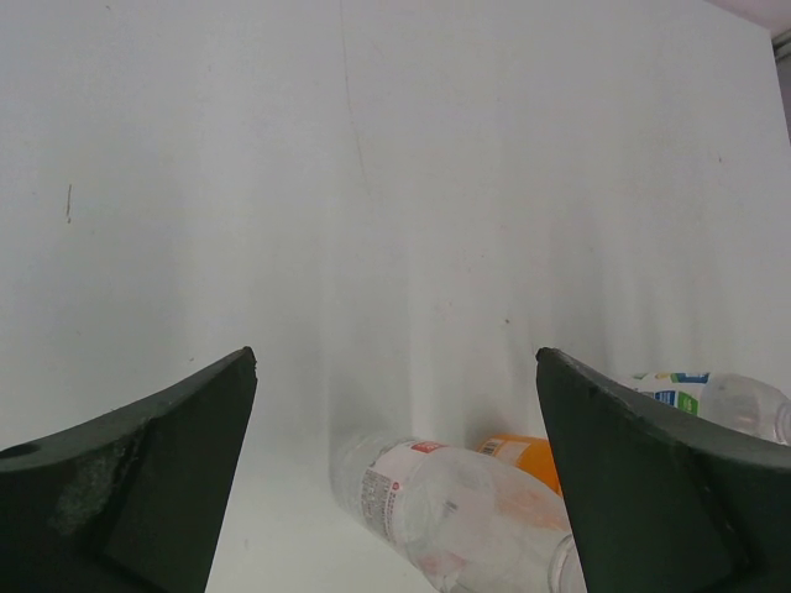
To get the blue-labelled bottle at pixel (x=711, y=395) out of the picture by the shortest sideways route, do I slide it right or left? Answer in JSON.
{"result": "right"}

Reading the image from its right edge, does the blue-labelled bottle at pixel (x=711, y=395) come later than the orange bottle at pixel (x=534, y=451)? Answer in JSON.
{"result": "no"}

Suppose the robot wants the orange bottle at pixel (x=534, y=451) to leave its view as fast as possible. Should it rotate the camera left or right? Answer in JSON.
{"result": "left"}

